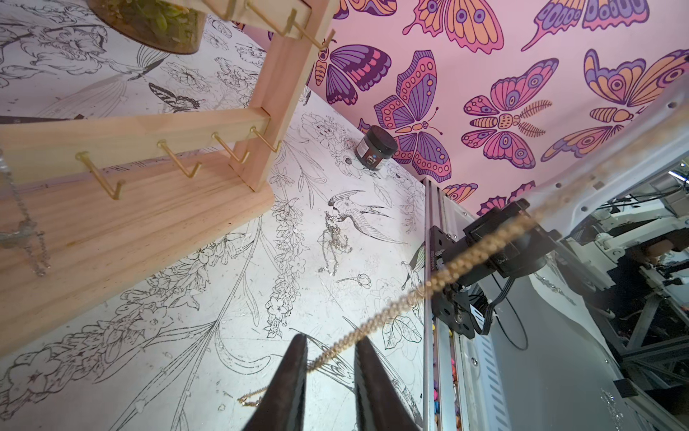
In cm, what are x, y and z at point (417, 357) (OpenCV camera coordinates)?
(9.7, 15.8, 27.8)

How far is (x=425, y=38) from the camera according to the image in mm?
519

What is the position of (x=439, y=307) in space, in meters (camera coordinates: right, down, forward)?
(0.149, 0.126, 0.338)

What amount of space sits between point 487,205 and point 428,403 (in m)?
0.55

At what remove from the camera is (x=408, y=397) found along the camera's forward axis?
0.24m

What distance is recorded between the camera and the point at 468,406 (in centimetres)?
27.1

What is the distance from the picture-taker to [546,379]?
0.38m

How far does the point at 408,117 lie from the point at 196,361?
0.61 meters

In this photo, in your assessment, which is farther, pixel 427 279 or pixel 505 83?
pixel 505 83

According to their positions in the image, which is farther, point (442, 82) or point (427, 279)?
point (442, 82)

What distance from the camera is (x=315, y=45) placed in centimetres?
18.6

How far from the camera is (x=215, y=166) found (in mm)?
270

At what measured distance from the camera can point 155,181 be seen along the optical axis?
8.69 inches

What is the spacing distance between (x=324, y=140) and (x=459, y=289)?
34.4 centimetres

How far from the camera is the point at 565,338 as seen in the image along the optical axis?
20.04 inches

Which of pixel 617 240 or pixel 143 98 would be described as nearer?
pixel 143 98

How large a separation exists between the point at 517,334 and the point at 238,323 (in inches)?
18.53

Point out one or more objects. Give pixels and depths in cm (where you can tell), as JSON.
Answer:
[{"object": "stand", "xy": [130, 231], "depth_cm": 18.5}, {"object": "necklace", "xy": [410, 298]}]
